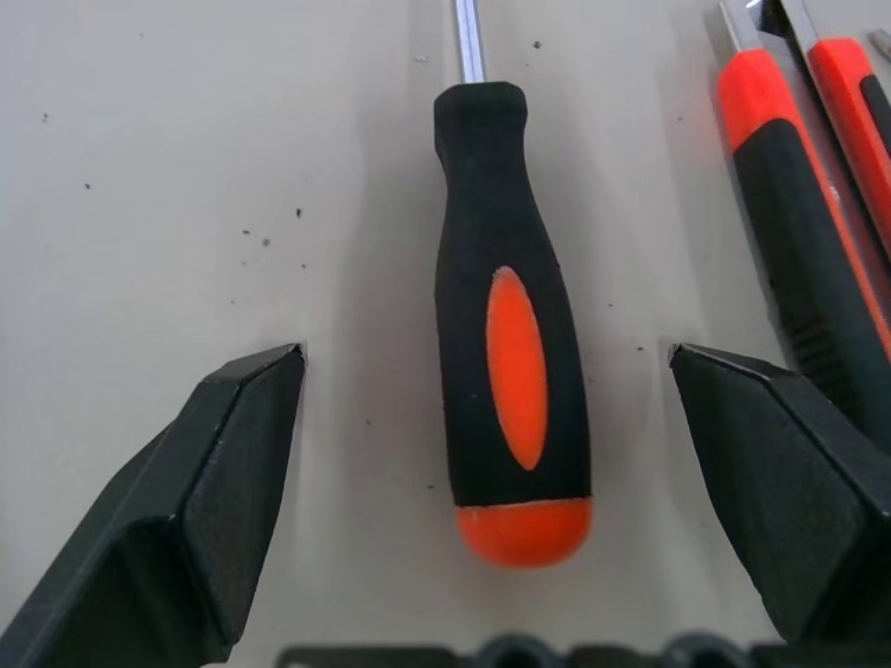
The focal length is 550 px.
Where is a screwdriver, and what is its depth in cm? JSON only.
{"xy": [515, 409], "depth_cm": 8.5}
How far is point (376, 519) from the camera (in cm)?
9.7
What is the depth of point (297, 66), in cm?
12.1
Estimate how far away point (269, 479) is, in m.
0.082
